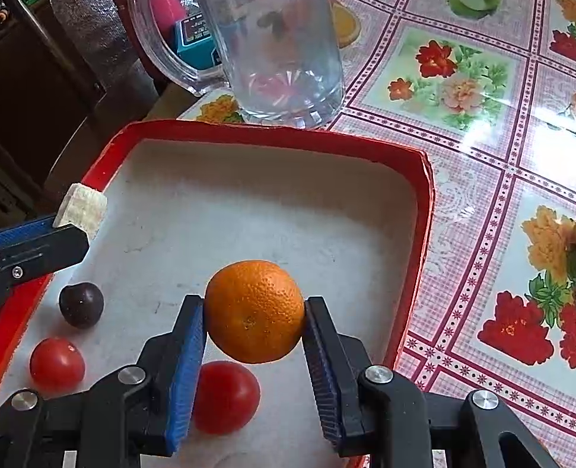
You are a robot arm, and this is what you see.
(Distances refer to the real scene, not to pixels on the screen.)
What's the spatial distance between point <493, 136> and point <98, 347>? Tell me briefly.

approx 271 millimetres

What's the camera's distance to point <286, 261>? Answer in a sentence.

It's 185 millimetres away.

How far from the camera would you say point <48, 162> is? Tell me briefly.

Maybe 977 millimetres.

From the camera, how far is point <75, 231>? Tell me briefly.

148 millimetres, roughly.

